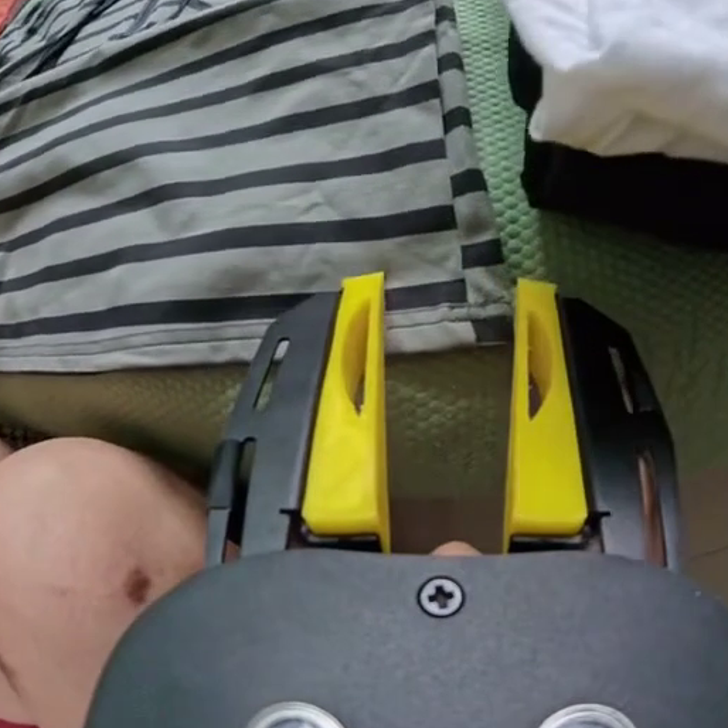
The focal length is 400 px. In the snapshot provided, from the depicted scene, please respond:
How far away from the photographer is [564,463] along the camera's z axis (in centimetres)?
6.7

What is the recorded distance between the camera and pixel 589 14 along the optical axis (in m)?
0.051

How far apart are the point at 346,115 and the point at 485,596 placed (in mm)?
214

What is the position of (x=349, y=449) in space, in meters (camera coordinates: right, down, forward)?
(-0.003, 0.017, 0.078)

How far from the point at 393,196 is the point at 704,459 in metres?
0.223

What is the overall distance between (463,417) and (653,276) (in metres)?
0.110

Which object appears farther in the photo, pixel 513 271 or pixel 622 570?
pixel 513 271

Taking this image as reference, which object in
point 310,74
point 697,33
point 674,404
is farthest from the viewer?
point 310,74

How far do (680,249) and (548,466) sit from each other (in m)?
0.150

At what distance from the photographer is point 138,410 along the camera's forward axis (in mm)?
207

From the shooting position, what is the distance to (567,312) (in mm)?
92

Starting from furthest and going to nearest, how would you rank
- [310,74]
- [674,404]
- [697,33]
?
1. [310,74]
2. [674,404]
3. [697,33]

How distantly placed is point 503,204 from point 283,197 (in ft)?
0.354

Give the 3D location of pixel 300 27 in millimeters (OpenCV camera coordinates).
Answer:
(-51, -202, 190)

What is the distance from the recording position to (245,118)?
0.201 meters

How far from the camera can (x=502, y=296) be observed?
157mm

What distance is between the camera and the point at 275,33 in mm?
194

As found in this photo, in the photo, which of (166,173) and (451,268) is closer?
(451,268)

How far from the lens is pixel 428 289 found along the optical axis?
167 millimetres

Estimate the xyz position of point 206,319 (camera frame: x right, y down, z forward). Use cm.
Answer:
(-7.8, -2.0, 19.0)

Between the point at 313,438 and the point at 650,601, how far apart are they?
0.066m

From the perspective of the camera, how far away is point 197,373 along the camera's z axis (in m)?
0.194
